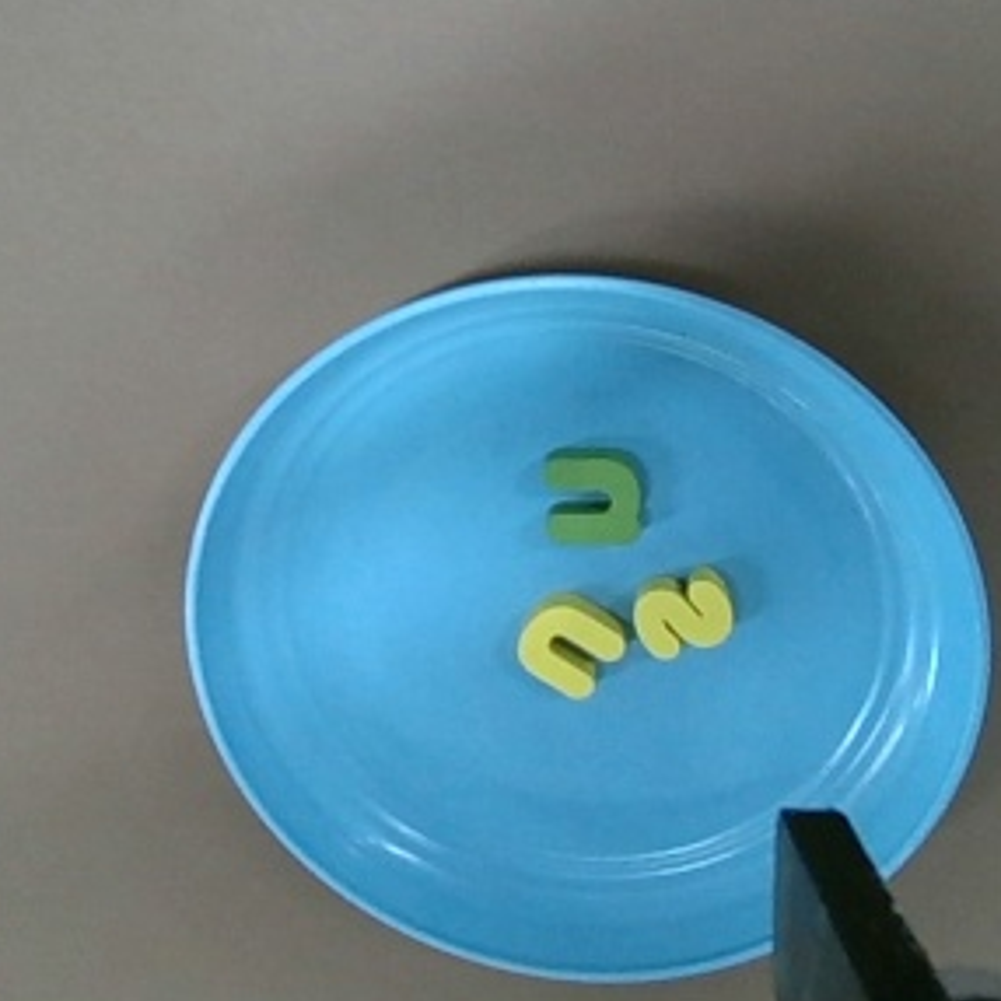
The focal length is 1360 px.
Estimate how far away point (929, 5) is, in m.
0.30
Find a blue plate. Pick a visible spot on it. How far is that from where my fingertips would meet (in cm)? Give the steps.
Where the fingertips would meet: at (380, 840), depth ~ 16.4 cm
Blue plate: at (544, 834), depth ~ 37.0 cm
Ahead = object depth - fingertip depth = 37.0 - 16.4 = 20.6 cm
Right of the fingertips ~ 3.2 cm
Down from the fingertips ~ 7.6 cm
Distance = sqrt(ahead**2 + right**2 + down**2) = sqrt(20.6**2 + 3.2**2 + 7.6**2) = 22.2 cm
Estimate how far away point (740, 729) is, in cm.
35.4
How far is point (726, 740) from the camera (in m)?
0.35
